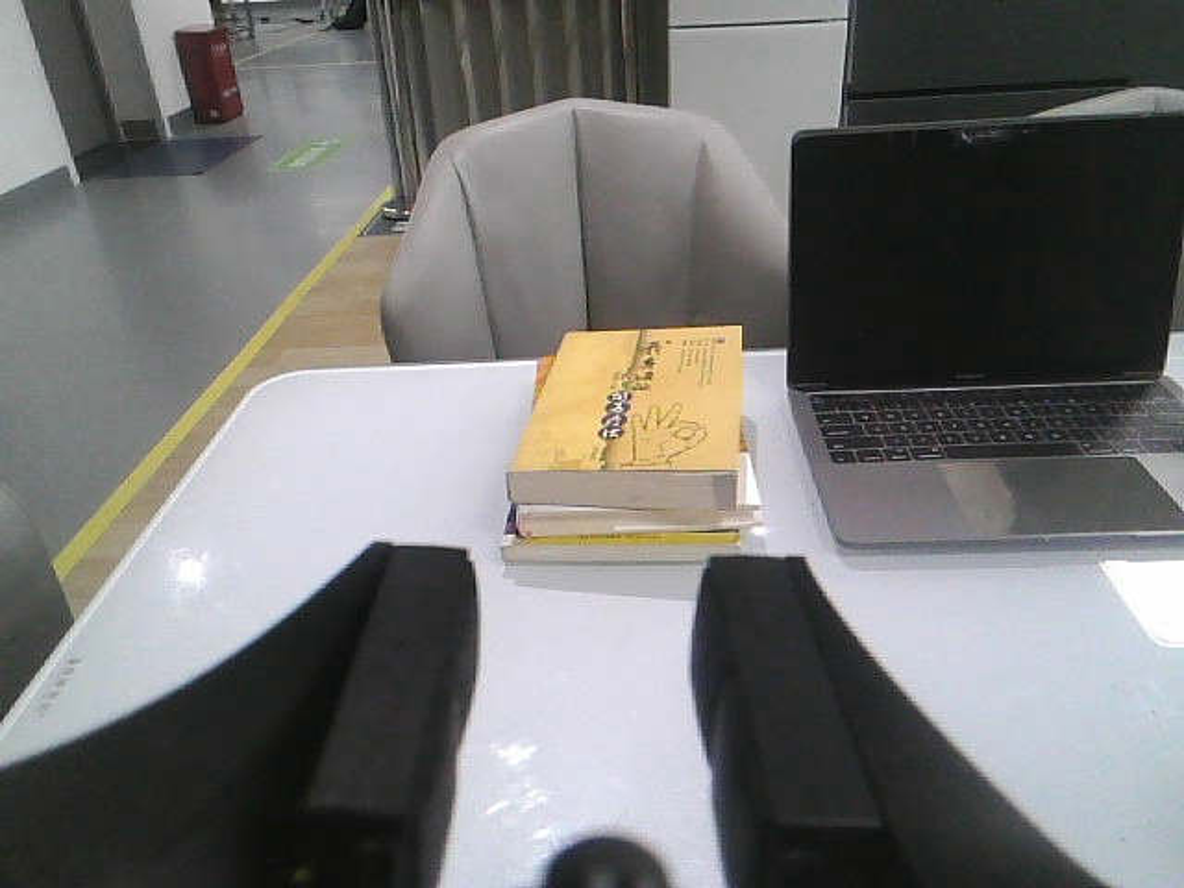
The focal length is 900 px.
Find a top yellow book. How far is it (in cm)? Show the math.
Location: (635, 417)
Edge pixels: (531, 417), (739, 417)
Apparent size = 739 − 531 = 208 px
True size ≈ 14.3 cm
Distance from the camera = focal length × true size / apparent size = 900 × 14.3 / 208 = 61.9 cm
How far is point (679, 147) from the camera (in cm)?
106.2
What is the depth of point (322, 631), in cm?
9.0
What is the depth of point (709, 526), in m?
0.578
